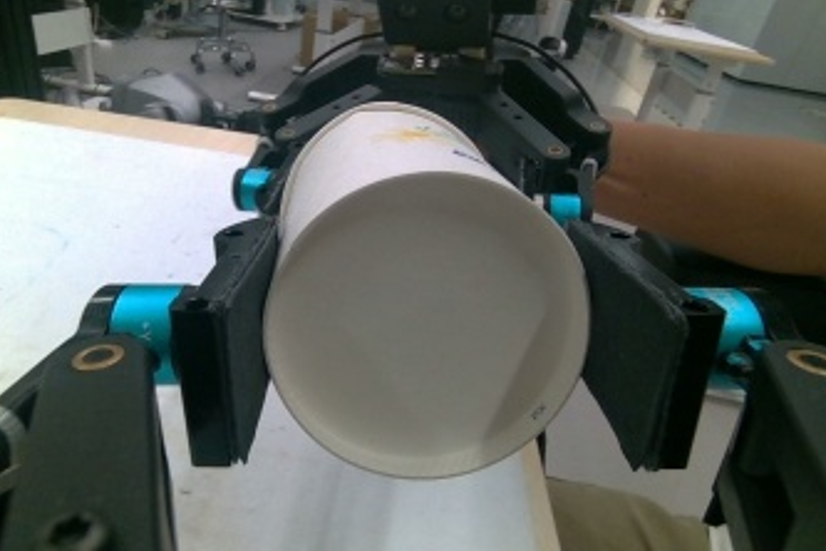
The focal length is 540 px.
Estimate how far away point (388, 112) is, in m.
0.139
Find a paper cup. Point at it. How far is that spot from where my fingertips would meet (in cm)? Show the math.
Where the fingertips would meet: at (418, 288), depth ≈ 11.4 cm
Paper cup: at (427, 296), depth ≈ 8.1 cm
Forward = object depth − fingertip depth = 8.1 − 11.4 = -3.3 cm
Right of the fingertips ≈ -0.1 cm
Down from the fingertips ≈ -0.1 cm
Distance = √(forward² + right² + down²) = √((-3.3)² + (-0.1)² + (-0.1)²) = 3.3 cm
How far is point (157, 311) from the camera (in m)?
0.079
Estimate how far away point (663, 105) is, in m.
3.537
